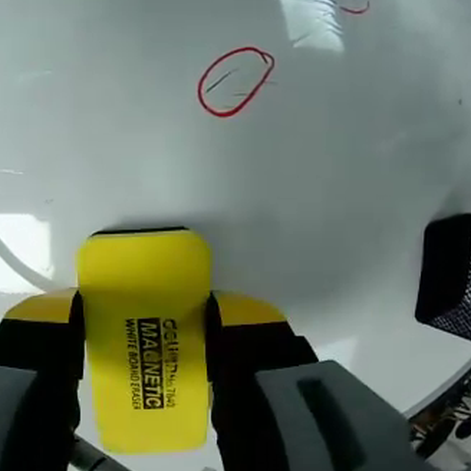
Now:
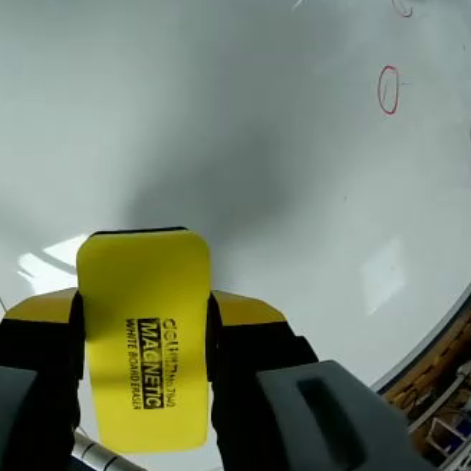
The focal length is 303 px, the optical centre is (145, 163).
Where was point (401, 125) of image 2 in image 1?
[237, 143]
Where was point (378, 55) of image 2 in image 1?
[238, 29]
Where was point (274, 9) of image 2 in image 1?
out of view
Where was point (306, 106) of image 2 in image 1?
[45, 60]
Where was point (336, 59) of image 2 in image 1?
[138, 15]
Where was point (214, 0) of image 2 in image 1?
out of view
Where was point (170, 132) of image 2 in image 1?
out of view
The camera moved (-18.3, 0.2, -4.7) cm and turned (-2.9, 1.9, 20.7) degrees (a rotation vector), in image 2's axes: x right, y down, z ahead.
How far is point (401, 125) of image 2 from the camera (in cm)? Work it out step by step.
Same point in image 1: (237, 143)
Lens distortion: too large to triangulate
Depth by eye ~ 18.5 cm
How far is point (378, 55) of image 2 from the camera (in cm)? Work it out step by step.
Same point in image 1: (238, 29)
Lens distortion: too large to triangulate
Depth by eye ~ 18.9 cm
